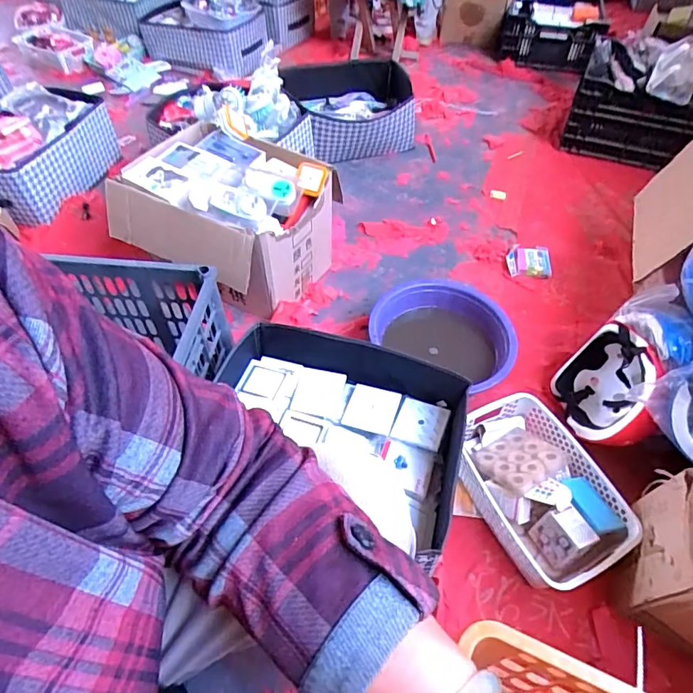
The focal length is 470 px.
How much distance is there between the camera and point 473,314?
104.2cm

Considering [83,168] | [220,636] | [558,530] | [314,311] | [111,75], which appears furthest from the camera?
[111,75]

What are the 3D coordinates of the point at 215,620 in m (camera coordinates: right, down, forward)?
(-0.102, 0.215, 0.372)

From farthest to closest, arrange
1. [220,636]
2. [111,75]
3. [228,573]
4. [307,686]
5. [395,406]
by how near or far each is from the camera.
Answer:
[111,75], [395,406], [220,636], [228,573], [307,686]

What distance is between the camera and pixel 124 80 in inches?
84.58

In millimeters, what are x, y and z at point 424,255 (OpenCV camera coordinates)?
(212, -249, 1292)

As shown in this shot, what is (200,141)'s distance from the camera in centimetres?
114.2

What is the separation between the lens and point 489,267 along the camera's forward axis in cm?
126.0

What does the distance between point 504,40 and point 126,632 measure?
7.210ft

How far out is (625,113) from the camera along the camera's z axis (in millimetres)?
1434

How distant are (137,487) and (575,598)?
74.1cm

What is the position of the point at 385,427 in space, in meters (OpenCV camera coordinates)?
(0.071, 0.147, 0.855)

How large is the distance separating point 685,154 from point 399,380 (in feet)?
2.725

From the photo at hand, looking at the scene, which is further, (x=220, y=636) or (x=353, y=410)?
(x=353, y=410)

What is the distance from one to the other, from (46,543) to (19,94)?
6.059 ft

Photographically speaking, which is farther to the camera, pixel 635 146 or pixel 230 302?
pixel 635 146

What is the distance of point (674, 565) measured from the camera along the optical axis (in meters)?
0.618

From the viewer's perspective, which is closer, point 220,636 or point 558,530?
point 220,636

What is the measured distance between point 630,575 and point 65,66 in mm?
2907

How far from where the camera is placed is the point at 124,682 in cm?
25.3

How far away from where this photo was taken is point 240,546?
27.7 cm

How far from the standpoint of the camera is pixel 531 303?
1180mm

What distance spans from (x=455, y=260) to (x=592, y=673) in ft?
3.264
